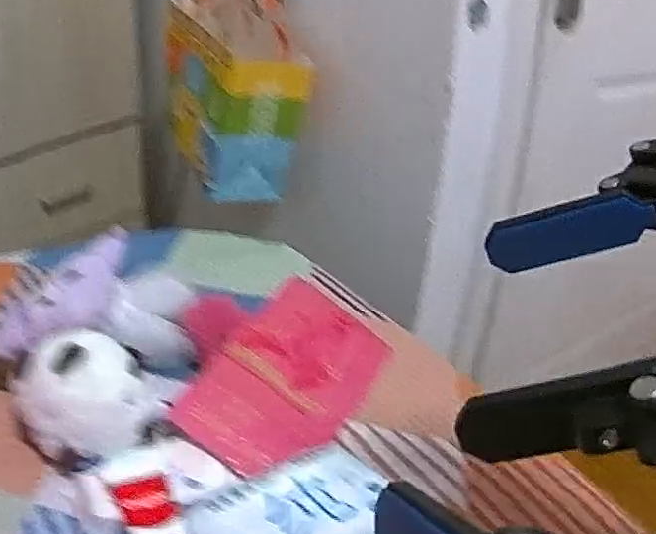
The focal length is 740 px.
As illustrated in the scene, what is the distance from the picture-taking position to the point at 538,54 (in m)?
0.863

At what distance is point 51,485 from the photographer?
387 mm

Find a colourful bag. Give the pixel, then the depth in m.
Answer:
(237, 120), 0.906 m

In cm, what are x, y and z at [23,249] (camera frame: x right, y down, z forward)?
(-53.6, -3.5, 123.2)

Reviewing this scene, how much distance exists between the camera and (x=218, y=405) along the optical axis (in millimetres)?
423

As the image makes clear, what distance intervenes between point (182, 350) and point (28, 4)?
0.830 meters

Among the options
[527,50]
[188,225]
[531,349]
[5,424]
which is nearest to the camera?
[5,424]

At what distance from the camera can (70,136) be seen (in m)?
1.213

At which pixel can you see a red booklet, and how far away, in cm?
(282, 377), 46.5 cm

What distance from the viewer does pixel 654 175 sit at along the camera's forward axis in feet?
0.728

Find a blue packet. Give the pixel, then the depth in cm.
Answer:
(291, 530), 35.4 cm

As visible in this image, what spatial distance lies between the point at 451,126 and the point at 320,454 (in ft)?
1.690

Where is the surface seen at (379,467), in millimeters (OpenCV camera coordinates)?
(34, 118, 433)

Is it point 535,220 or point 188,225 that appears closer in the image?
point 535,220

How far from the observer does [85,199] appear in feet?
4.252

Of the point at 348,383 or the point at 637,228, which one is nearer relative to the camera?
the point at 637,228

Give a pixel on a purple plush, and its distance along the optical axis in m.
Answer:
(99,303), 0.450 m

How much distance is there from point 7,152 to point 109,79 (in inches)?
8.86

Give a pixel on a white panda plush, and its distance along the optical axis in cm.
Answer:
(89, 392), 37.2 cm

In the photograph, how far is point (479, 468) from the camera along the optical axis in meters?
0.441

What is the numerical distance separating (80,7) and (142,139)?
12.39 inches

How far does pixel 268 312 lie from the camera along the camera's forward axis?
0.501 metres
